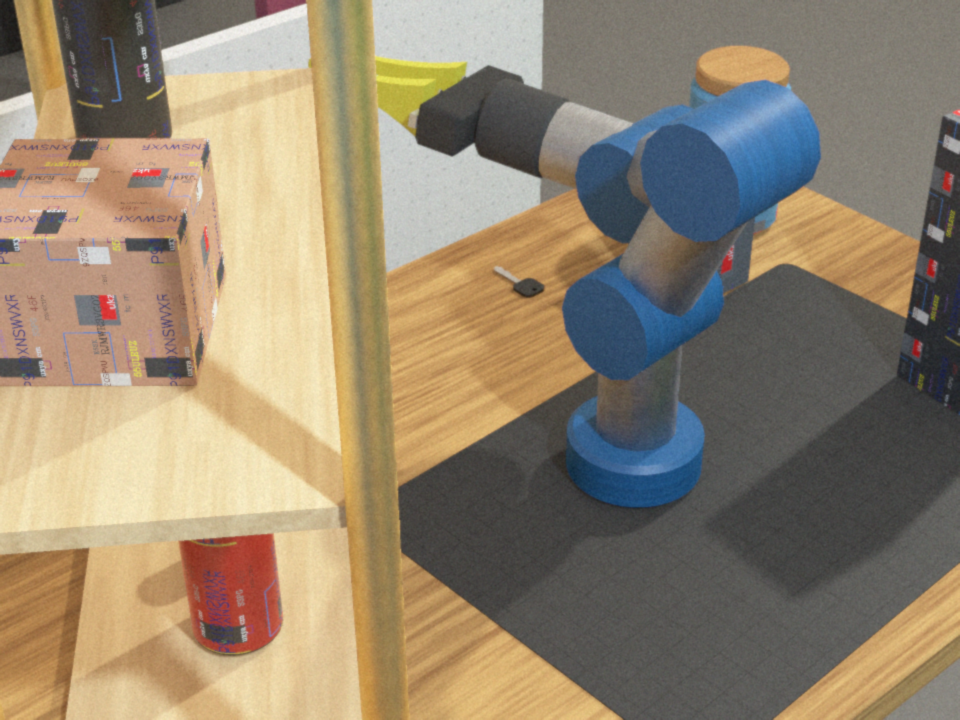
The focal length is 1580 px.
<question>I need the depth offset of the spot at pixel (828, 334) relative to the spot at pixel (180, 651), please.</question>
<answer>27.5 centimetres</answer>
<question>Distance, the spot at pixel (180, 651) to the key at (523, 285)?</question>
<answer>45.2 centimetres</answer>
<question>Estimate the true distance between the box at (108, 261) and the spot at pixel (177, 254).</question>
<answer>3.0 centimetres</answer>
